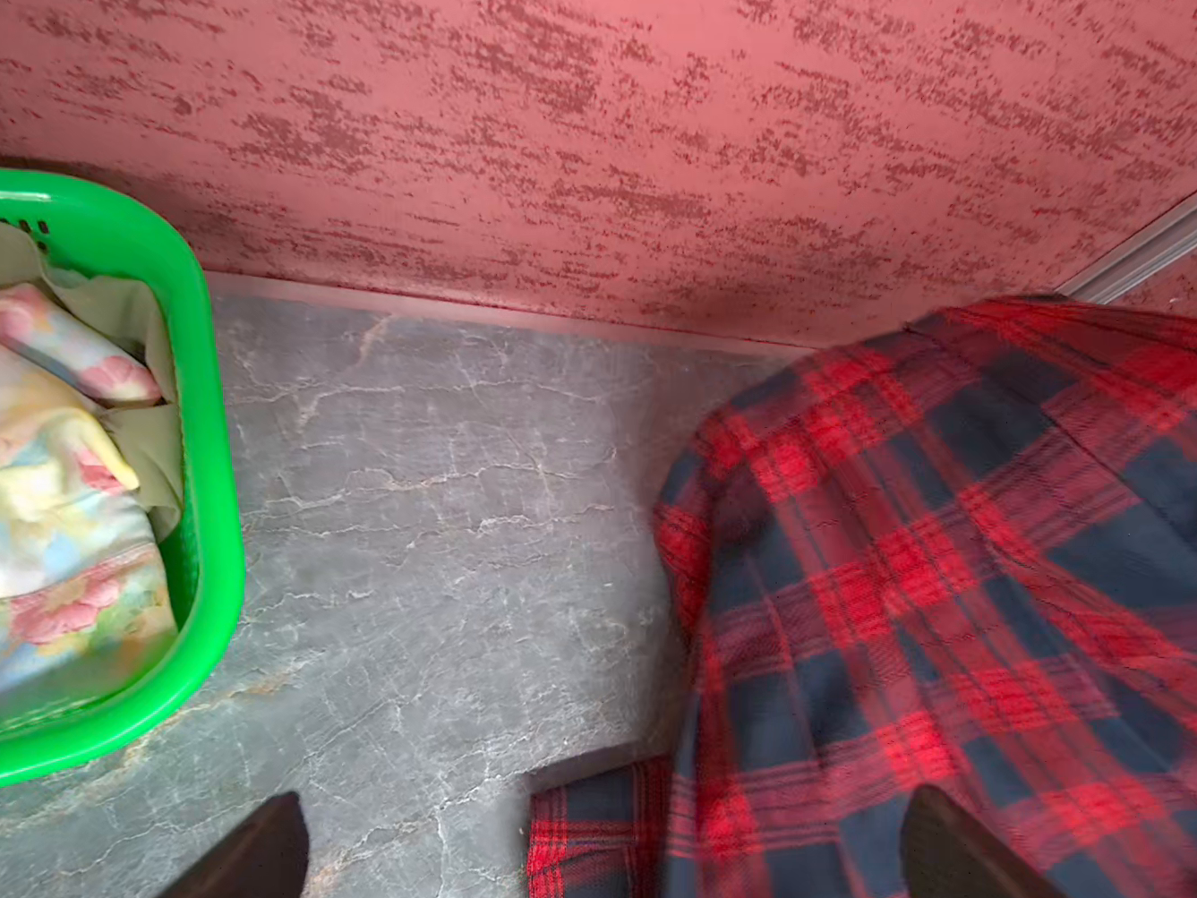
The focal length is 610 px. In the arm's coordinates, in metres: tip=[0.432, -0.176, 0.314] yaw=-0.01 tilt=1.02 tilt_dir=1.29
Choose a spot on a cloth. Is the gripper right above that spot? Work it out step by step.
Cloth: at (1066, 556)
Spot straight below the gripper: (380, 832)
Error right in the image ≈ 0.261 m
Error up in the image ≈ 0.102 m
Image right, in the arm's axes = (cos(yaw), sin(yaw)) = (cos(-0.01), sin(-0.01)) = (1.000, -0.010)
Image up, in the arm's axes = (-sin(yaw), cos(yaw)) = (0.010, 1.000)
Move = error right · image right + error up · image up = 0.261 · (1.000, -0.010) + 0.102 · (0.010, 1.000) = (0.262, 0.099) m
Goal = tip + move = (0.432, -0.176) + (0.262, 0.099) = (0.694, -0.077) m
Distance to move = √(0.262² + 0.099²) = 0.280 m
Lined up (within 0.02 m)? 0.280 ≥ 0.02, so no
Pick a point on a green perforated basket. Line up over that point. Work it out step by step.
Green perforated basket: at (93, 227)
Spot straight below the gripper: (380, 832)
Error right in the image ≈ -0.192 m
Error up in the image ≈ 0.255 m
Image right, in the arm's axes = (cos(yaw), sin(yaw)) = (cos(-0.01), sin(-0.01)) = (1.000, -0.010)
Image up, in the arm's axes = (-sin(yaw), cos(yaw)) = (0.010, 1.000)
Move = error right · image right + error up · image up = -0.192 · (1.000, -0.010) + 0.255 · (0.010, 1.000) = (-0.189, 0.257) m
Goal = tip + move = (0.432, -0.176) + (-0.189, 0.257) = (0.243, 0.081) m
Distance to move = √((-0.189)² + 0.257²) = 0.319 m
Lined up before the move (within 0.02 m)? 0.319 ≥ 0.02, so no
